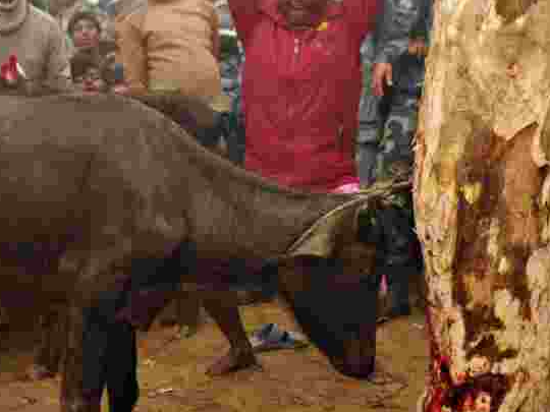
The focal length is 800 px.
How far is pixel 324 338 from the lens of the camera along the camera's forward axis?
3525mm

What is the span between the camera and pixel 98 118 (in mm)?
3376

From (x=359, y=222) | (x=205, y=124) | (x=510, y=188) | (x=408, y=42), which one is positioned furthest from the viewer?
(x=408, y=42)

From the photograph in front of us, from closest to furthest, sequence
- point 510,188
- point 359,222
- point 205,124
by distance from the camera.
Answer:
point 510,188 → point 359,222 → point 205,124

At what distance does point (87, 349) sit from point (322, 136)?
2.19 m

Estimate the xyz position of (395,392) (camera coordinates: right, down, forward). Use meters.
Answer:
(0.77, 1.18, 5.13)

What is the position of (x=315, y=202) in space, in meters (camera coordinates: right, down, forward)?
(0.17, -0.01, 3.46)

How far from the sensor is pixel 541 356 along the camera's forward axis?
290 centimetres

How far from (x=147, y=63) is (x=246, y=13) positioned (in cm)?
181

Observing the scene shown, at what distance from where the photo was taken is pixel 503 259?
2.82 metres

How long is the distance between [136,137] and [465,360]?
1566 millimetres

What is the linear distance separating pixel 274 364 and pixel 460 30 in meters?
3.43

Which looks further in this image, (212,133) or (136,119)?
(212,133)

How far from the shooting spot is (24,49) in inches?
262

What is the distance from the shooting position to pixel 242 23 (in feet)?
16.5

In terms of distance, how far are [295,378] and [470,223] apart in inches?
113

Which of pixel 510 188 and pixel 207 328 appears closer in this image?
pixel 510 188

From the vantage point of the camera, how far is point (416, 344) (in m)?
6.20

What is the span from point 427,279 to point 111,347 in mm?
1447

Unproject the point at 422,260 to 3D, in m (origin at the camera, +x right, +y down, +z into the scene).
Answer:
(0.61, 0.23, 3.32)

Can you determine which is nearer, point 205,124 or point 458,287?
point 458,287

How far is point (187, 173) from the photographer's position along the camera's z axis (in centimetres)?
340

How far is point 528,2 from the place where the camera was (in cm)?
278
